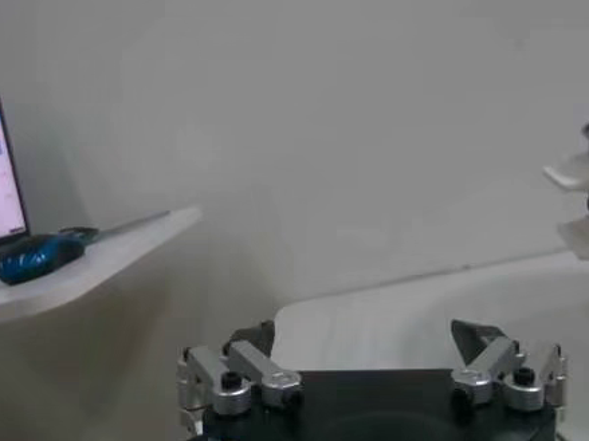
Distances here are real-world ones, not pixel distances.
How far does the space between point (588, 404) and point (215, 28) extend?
0.671 m

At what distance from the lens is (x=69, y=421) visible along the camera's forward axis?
958 millimetres

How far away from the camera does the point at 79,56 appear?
2.436ft

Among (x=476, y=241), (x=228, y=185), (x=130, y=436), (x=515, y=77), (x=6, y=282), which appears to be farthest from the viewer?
(x=130, y=436)

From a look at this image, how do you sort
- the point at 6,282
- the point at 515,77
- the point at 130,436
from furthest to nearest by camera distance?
the point at 130,436 > the point at 515,77 > the point at 6,282

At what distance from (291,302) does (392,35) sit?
0.462 m

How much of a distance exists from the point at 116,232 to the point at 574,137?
0.670 meters

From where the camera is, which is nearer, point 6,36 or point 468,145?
point 468,145

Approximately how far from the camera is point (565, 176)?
1.132ft

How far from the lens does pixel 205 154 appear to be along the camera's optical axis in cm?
74.0

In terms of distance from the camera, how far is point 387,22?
2.069ft

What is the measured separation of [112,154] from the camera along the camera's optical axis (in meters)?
0.775

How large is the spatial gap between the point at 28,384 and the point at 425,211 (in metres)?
0.870

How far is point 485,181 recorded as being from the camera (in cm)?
65.5

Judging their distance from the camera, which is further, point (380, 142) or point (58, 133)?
point (58, 133)

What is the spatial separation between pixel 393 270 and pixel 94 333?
0.585m

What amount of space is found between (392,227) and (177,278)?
0.392 m

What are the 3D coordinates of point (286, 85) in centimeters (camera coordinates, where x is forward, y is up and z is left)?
(68.4, 20.8, 1.0)

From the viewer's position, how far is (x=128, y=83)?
2.416 ft

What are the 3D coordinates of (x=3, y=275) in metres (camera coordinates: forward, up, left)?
(0.433, -0.051, 0.266)

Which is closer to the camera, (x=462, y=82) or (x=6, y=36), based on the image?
(x=462, y=82)

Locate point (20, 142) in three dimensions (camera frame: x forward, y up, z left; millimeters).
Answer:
(804, 133, 465)

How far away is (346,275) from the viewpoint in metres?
0.744
